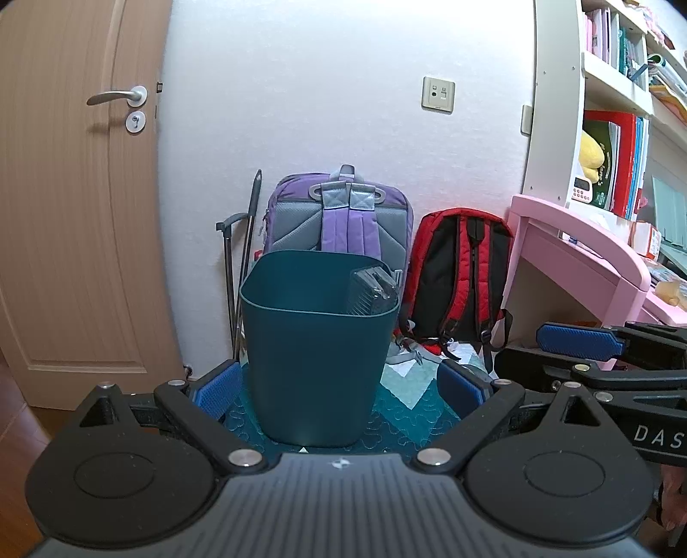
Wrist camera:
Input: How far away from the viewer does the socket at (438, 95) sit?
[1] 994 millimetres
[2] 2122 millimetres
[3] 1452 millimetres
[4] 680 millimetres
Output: [4] 680 millimetres
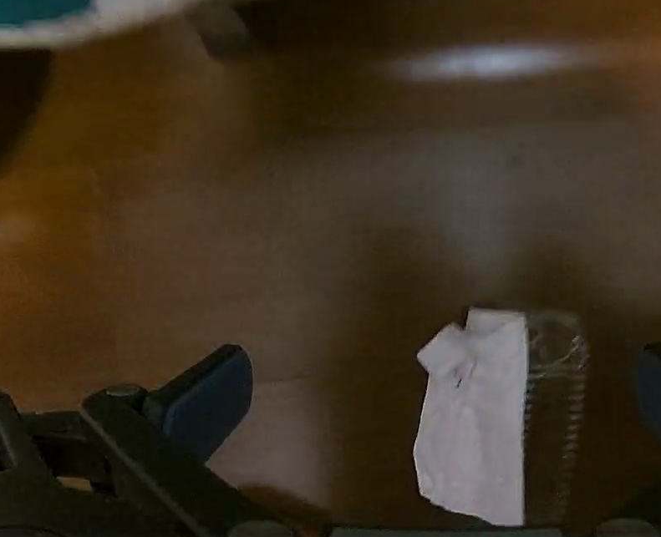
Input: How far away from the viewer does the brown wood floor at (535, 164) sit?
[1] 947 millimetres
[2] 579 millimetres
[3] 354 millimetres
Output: [3] 354 millimetres
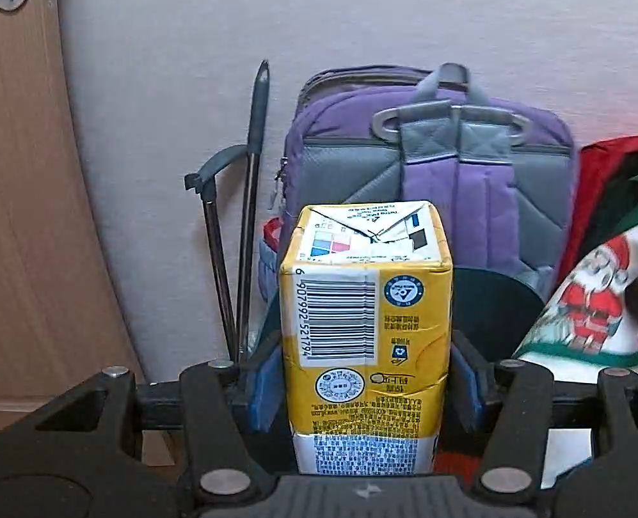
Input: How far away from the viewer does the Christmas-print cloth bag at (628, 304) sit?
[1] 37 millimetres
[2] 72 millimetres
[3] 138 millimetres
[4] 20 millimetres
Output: [3] 138 millimetres
